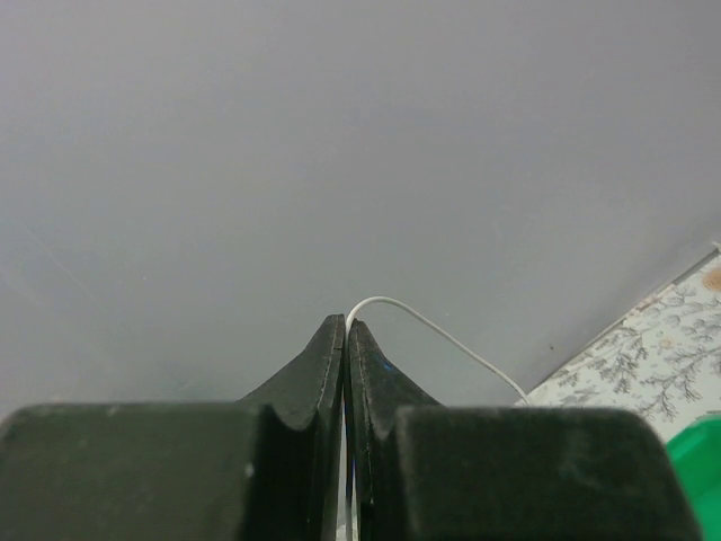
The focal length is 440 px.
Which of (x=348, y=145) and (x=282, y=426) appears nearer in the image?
(x=282, y=426)

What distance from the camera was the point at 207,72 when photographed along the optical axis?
34.5 cm

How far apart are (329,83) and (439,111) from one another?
100mm

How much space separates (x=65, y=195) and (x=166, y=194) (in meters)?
0.077

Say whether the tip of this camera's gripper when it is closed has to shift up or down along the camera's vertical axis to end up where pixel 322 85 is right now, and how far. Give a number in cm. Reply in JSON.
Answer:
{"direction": "up", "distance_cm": 17.4}

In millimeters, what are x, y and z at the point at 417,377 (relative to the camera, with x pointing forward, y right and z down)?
(467, 69, 108)

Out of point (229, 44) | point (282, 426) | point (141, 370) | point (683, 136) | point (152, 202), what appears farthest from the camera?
point (683, 136)

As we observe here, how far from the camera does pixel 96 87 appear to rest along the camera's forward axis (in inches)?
13.15

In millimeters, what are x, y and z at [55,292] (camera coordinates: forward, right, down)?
(373, -252, 15)

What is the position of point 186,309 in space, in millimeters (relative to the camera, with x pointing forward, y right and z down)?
(399, -149, 31)

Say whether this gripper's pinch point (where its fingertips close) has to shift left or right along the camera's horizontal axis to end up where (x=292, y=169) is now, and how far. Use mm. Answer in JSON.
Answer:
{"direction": "left", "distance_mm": 50}

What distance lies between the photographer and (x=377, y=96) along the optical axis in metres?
0.374

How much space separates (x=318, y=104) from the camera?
1.205ft

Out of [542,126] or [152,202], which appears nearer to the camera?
[152,202]

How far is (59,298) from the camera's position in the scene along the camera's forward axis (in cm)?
37.5

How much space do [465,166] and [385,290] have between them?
5.42 inches

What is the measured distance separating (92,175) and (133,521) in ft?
1.275

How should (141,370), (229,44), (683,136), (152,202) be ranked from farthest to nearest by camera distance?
(683,136) > (141,370) > (152,202) > (229,44)

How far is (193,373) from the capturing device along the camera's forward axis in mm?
419

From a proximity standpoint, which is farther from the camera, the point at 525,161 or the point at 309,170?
the point at 525,161

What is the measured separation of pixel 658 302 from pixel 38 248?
1.950ft

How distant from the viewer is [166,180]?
1.192 feet

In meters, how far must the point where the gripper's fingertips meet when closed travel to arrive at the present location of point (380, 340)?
0.303

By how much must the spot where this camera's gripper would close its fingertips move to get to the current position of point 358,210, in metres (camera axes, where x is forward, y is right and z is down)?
(0.251, 0.008, -0.076)

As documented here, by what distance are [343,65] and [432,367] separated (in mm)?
304

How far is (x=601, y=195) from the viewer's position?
442mm

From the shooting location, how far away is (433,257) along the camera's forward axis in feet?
1.405
